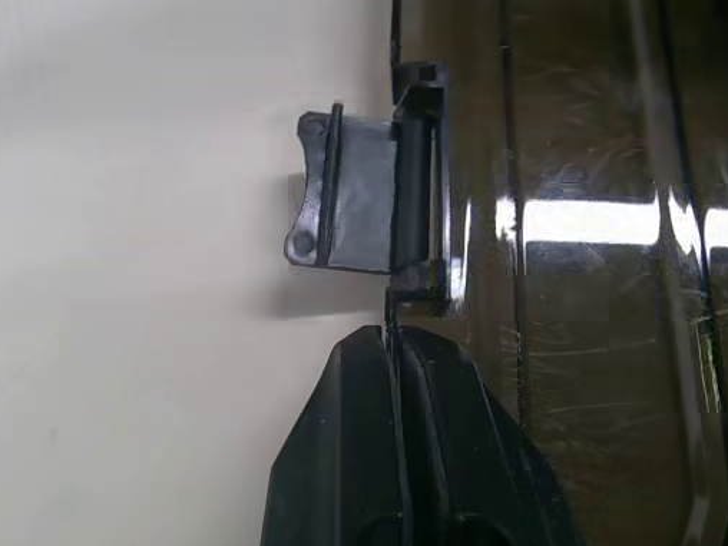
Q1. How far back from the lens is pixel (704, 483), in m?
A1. Roughly 0.10 m from the viewpoint.

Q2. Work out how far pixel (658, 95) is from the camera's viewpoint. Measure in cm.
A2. 13 cm from the camera.

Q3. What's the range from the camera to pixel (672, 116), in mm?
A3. Roughly 127 mm.

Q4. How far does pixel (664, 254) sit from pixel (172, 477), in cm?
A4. Somewhere around 11 cm.

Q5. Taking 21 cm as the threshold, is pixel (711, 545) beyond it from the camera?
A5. no

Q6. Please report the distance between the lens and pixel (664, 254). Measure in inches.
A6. 5 in from the camera.

